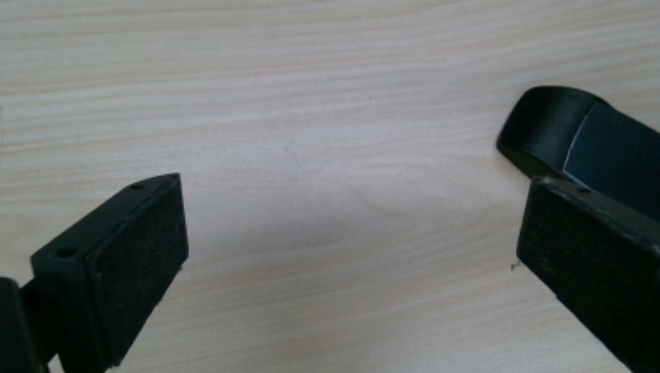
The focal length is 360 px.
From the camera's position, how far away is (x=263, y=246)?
151 millimetres

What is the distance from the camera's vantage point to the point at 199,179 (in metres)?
0.157

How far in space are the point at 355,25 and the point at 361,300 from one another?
133 millimetres

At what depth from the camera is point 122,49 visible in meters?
0.170

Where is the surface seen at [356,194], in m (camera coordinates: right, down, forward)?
(0.012, 0.004, 0.160)

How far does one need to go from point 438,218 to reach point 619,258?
0.305 feet

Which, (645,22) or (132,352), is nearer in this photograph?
(132,352)

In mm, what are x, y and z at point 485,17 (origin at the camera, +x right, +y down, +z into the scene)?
(83, -90, 193)

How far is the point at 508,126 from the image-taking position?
0.170 meters

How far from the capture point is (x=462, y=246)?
6.21 inches

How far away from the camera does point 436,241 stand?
0.517 feet

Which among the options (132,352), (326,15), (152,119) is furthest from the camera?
(326,15)

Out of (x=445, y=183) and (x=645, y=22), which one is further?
(x=645, y=22)

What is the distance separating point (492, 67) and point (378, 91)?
62 millimetres

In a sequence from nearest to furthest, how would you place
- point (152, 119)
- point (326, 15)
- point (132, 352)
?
point (132, 352)
point (152, 119)
point (326, 15)

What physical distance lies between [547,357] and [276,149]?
0.143 metres

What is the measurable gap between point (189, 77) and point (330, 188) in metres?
0.084

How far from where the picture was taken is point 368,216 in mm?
158

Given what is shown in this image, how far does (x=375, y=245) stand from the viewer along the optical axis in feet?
0.508

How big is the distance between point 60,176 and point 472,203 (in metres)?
0.179

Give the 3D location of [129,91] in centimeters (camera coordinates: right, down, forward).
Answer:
(-9.2, -4.4, 16.5)

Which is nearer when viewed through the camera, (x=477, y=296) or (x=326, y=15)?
(x=477, y=296)

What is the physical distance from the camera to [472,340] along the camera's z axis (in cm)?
14.7
